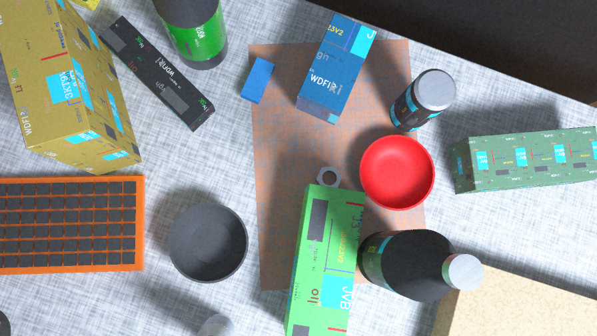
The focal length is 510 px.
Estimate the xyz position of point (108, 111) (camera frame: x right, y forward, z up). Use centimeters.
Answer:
(-22.6, 61.1, 6.7)

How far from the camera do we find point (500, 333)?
25.97 inches

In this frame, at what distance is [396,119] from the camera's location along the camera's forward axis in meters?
0.723

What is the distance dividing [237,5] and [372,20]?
1.480 feet

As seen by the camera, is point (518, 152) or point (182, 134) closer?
point (518, 152)

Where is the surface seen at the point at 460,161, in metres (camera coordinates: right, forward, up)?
(0.225, 0.714, 0.009)

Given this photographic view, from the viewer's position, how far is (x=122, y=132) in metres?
0.653

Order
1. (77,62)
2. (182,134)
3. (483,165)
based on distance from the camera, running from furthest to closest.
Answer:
(182,134) → (483,165) → (77,62)

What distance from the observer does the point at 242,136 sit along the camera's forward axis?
0.735 meters

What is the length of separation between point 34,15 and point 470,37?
825mm

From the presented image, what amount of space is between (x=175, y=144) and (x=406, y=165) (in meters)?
0.332

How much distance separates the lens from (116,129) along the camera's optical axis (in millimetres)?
625

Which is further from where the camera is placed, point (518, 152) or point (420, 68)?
point (420, 68)

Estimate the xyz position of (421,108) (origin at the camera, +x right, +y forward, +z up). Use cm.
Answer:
(15.1, 63.0, 7.3)

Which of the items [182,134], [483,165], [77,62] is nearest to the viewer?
[77,62]

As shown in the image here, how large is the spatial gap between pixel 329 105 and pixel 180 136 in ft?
0.721

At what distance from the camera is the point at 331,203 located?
65.4 cm

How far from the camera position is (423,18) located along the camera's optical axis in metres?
1.043

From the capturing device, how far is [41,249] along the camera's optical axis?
0.679 m

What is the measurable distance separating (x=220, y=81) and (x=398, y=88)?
26.1cm

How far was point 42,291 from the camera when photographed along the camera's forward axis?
2.259 ft

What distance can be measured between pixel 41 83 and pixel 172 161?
0.786ft
